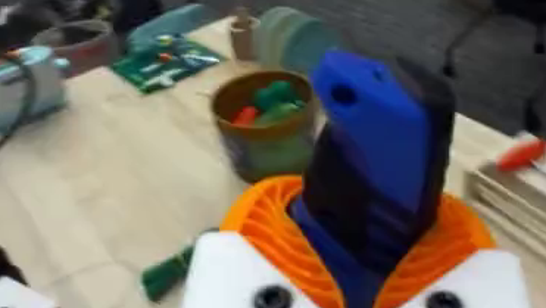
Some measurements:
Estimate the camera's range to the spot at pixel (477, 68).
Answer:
2538 mm
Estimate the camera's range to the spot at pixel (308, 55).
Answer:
821 mm
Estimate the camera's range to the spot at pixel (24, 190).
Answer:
775 mm
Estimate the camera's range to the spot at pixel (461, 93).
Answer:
2382 mm
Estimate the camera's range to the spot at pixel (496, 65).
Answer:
2537 mm
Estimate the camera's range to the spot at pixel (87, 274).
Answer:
632 mm
